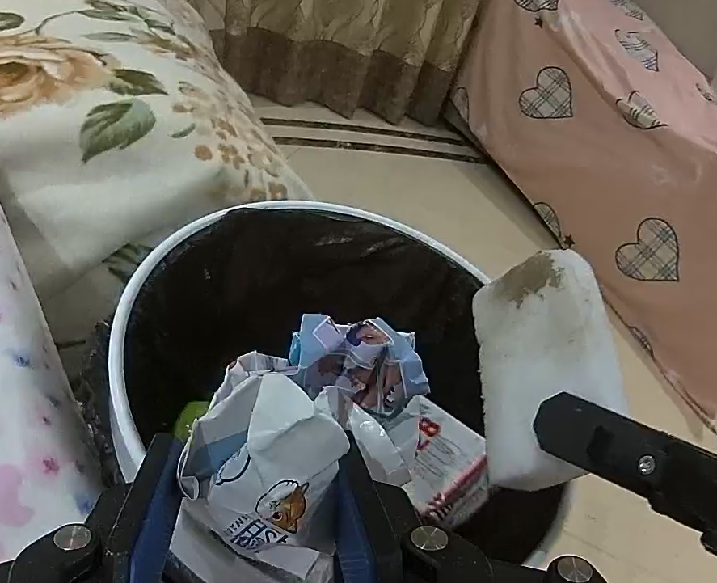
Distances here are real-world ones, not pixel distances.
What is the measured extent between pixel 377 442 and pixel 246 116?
43.9 cm

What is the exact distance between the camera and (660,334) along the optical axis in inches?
50.08

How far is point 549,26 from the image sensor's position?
1399mm

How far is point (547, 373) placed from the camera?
153mm

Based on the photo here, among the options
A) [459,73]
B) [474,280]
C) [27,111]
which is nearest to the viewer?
[474,280]

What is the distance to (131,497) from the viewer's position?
84 mm

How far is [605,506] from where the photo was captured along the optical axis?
2.828ft

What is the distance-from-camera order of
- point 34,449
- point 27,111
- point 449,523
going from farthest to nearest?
1. point 27,111
2. point 449,523
3. point 34,449

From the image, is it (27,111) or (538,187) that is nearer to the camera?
(27,111)

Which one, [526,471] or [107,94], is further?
[107,94]

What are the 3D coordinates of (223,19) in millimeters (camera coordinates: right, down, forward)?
(-363, -828, 1306)

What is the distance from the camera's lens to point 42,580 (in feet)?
0.180

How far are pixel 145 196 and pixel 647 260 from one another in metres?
1.359

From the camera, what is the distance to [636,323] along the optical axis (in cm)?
133.4

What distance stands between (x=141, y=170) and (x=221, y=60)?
1.235 metres

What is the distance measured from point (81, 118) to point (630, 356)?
56.04 inches

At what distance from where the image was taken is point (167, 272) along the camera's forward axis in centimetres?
19.1

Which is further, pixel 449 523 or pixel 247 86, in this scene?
pixel 247 86

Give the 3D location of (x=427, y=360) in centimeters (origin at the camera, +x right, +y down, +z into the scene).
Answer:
(4.1, 3.9, 28.8)

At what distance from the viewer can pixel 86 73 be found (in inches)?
13.27

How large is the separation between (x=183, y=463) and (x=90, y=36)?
1.510 ft

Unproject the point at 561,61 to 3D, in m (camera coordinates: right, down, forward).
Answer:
(0.684, -0.724, 1.388)

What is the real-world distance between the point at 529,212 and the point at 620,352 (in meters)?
0.588
